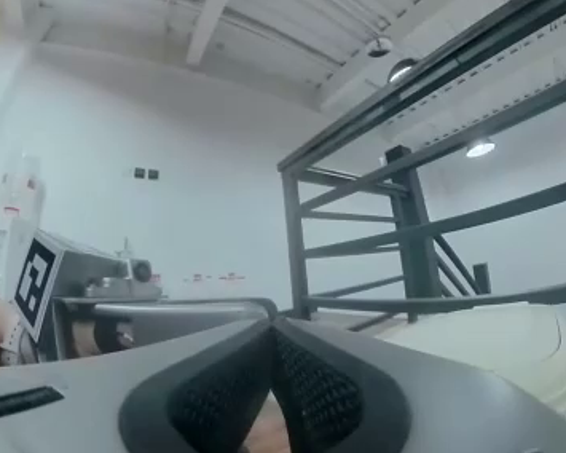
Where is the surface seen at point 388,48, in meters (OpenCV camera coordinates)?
(1.121, -1.813, 1.990)

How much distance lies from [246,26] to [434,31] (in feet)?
8.144

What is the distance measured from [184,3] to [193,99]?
3.523ft

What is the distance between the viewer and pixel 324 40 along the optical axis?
101.02 inches

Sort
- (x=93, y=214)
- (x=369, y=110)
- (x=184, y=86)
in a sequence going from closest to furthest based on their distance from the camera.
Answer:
(x=369, y=110), (x=93, y=214), (x=184, y=86)

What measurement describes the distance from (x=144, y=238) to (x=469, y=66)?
2291 mm

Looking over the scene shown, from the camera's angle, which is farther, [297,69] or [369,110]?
[297,69]

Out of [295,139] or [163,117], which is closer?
[163,117]

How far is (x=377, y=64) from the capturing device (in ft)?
8.835

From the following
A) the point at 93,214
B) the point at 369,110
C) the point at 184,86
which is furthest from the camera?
the point at 184,86

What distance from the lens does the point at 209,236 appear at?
7.304 ft

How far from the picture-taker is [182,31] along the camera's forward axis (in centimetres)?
215.7

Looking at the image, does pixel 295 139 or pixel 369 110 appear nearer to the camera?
pixel 369 110

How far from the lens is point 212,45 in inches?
96.66

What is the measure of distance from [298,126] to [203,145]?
1.422 metres

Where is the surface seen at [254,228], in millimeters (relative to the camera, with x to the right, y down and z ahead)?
(-296, 28, 2481)

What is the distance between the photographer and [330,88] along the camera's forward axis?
3.226 m

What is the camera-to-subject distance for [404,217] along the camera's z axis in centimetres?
157.8

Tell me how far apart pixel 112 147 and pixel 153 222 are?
82.5 cm

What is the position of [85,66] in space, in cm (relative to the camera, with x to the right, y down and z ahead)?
(-211.0, -163.1, 175.5)

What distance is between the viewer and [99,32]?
1839 millimetres

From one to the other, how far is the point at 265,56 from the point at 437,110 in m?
3.473

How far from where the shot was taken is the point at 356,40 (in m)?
2.578
